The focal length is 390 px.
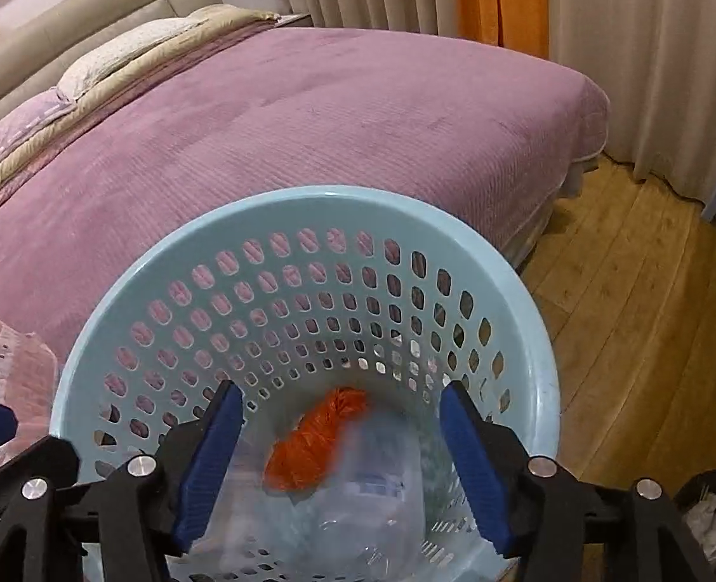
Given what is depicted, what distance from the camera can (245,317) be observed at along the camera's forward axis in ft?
0.978

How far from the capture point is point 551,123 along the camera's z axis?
2.140 feet

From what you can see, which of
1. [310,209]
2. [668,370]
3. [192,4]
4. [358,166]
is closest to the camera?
[310,209]

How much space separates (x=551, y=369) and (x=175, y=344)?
0.793 ft

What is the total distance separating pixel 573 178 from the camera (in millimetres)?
890

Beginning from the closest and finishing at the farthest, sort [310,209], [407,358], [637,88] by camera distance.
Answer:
1. [310,209]
2. [407,358]
3. [637,88]

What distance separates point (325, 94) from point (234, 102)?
0.250m

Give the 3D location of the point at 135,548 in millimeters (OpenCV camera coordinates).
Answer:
(-38, 44, 48)

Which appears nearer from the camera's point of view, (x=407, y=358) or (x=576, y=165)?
(x=407, y=358)

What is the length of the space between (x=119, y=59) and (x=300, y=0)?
1262 millimetres

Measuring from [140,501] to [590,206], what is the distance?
1.389 metres

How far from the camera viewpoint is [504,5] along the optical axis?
1.127 m

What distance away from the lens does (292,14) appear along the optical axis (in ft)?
6.321

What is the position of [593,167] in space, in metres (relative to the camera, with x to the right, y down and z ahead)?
(0.680, -0.357, 0.941)

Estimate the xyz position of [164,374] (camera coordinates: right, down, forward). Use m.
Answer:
(-0.138, 0.060, 0.252)

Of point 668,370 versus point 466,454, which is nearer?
point 466,454

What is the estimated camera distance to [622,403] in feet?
2.386

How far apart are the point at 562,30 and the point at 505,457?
1.537 meters

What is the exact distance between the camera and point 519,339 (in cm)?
16.4

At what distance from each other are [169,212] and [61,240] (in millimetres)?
302

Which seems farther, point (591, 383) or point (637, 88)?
point (637, 88)

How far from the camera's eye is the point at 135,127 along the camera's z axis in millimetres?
939

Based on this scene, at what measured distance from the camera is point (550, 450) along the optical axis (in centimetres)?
12.8
